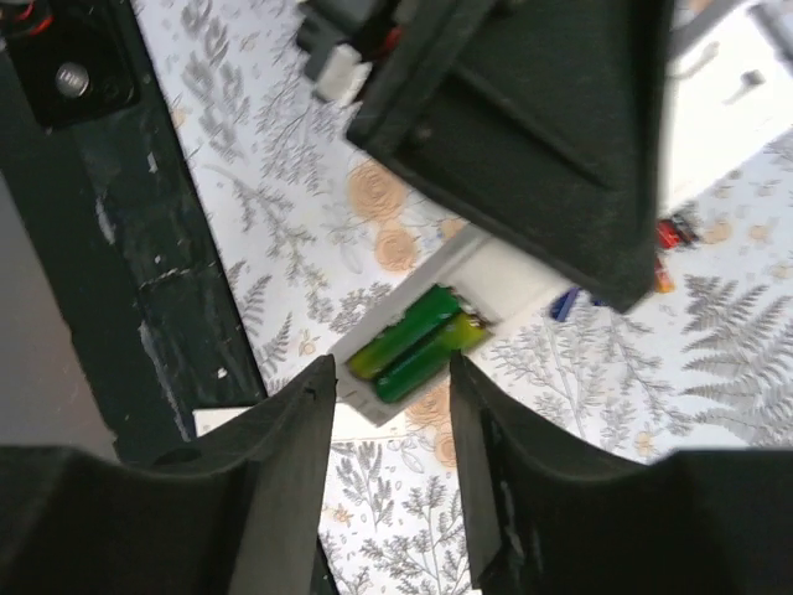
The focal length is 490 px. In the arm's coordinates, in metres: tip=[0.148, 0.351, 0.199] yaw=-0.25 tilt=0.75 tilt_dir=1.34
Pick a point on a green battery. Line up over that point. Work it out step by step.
Green battery: pixel (436, 306)
Going straight down, the gripper lands at: (392, 363)
Gap right in the image: about 0.013 m
Gap up in the image: about 0.019 m
Image right, in the arm's axes = (cos(yaw), sin(yaw)) = (cos(-0.25), sin(-0.25)) = (0.969, -0.247)
Image up, in the arm's axes = (-sin(yaw), cos(yaw)) = (0.247, 0.969)
Move = gap right * image right + gap up * image up = 0.013 * (0.969, -0.247) + 0.019 * (0.247, 0.969) = (0.017, 0.015) m
Target = tip + move = (0.148, 0.351) + (0.017, 0.015) = (0.165, 0.366) m
Distance to move = sqrt(0.017^2 + 0.015^2) = 0.023 m
Lined up before the move (within 0.02 m)? 0.023 >= 0.02, so no
